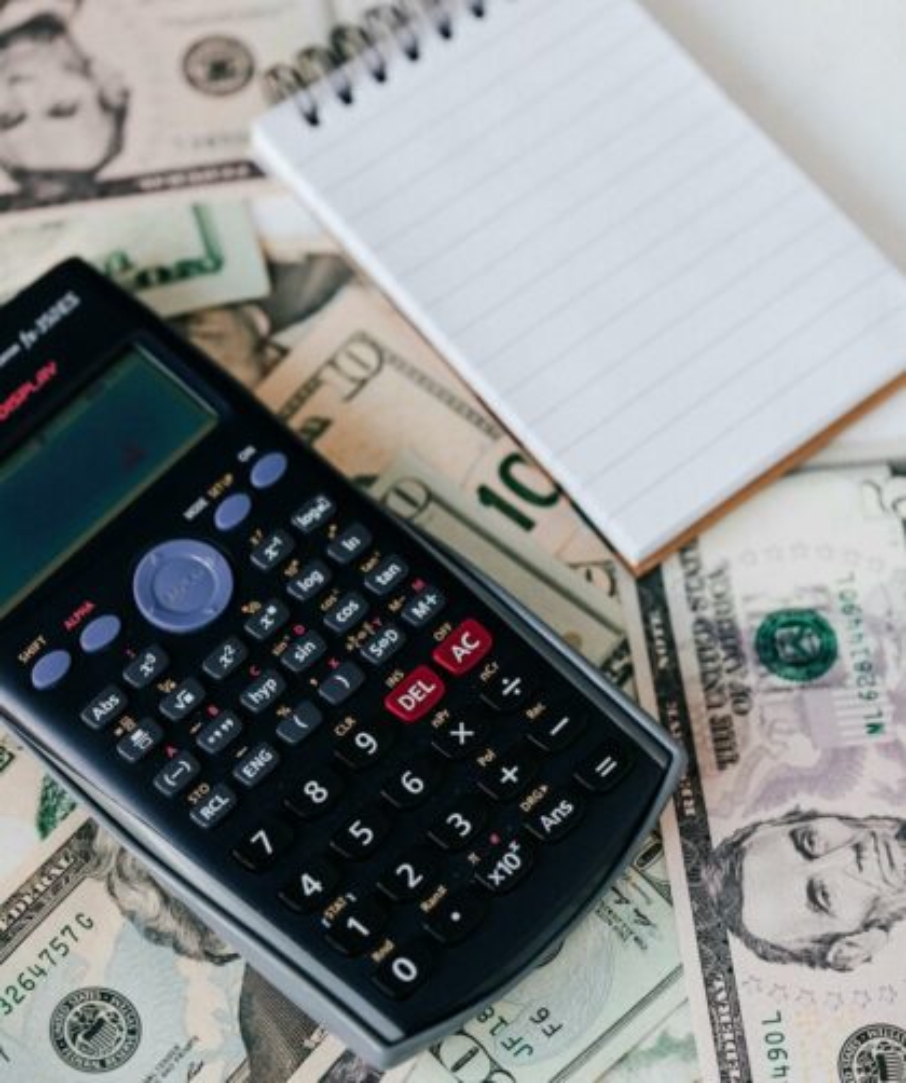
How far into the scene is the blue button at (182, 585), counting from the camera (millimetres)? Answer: 547 millimetres.
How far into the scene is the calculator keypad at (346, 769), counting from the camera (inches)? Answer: 21.0 inches.
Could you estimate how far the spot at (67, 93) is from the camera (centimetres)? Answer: 62.9 centimetres.
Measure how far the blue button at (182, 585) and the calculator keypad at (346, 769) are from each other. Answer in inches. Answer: 2.0 inches.
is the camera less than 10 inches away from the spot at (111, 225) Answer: Nope.
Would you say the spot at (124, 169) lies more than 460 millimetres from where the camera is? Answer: Yep.
